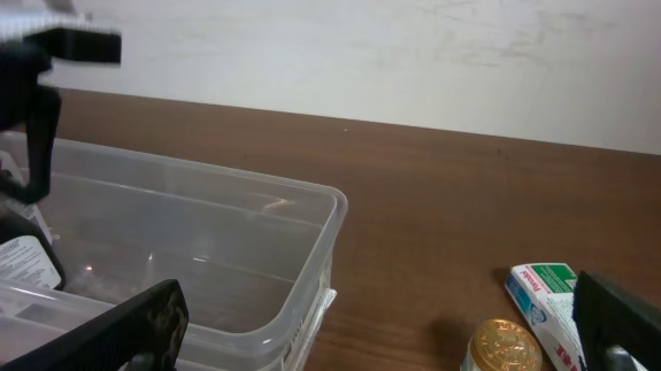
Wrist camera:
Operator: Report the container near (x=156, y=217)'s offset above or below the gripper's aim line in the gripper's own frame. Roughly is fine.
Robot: 10 centimetres down
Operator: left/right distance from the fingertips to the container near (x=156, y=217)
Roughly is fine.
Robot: 18 centimetres left
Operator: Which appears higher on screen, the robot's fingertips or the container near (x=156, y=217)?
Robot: the container near (x=156, y=217)
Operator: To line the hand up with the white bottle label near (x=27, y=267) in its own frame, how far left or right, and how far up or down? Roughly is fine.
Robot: 23 centimetres left and 10 centimetres down
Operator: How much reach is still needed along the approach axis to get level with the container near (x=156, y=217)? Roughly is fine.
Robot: 20 centimetres
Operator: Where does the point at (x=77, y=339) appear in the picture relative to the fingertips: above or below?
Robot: below
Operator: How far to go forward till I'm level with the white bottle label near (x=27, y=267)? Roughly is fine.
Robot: 13 centimetres
